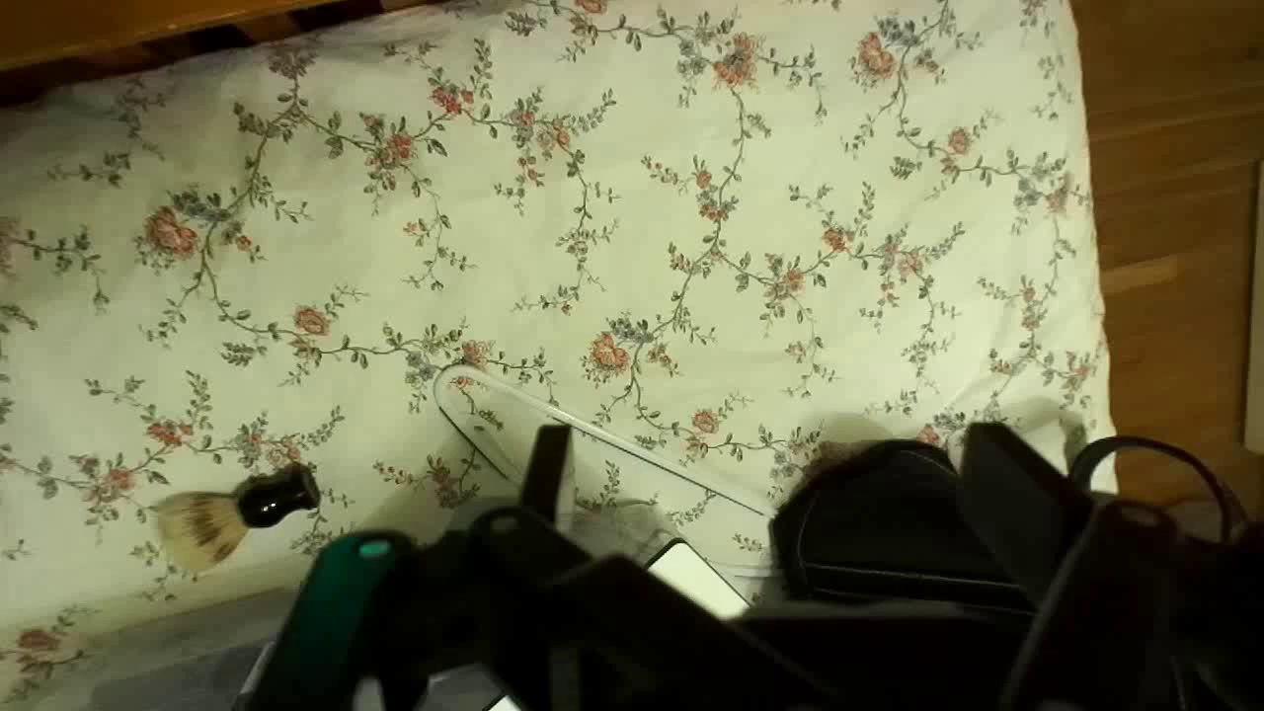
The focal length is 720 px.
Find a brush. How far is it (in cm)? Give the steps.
Position in the image: (208, 519)
Edges: (161, 540), (319, 497)
Apparent size = sqrt((319 - 161)^2 + (540 - 497)^2) = 164 px
Physical size ≈ 12.7 cm
Distance from the camera = focal length * physical size / apparent size = 720 * 12.7 / 164 = 55.8 cm
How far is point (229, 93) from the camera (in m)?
0.524
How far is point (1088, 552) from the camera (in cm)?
10.1
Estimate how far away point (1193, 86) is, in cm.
149.4
